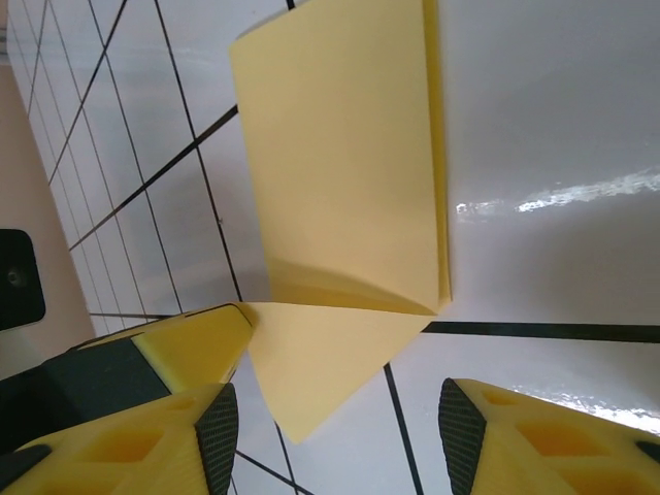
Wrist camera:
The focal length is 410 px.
For this image, determine the depth of pixel [459, 21]. Answer in a sentence.
It's roughly 10.0cm from the lens.
depth from camera for pixel [370, 351]
Tell me briefly.
Estimated at 15.2cm.
How far away does pixel [56, 364] sit from the point where this was shot? Answer in a sentence.
Its depth is about 13.9cm.
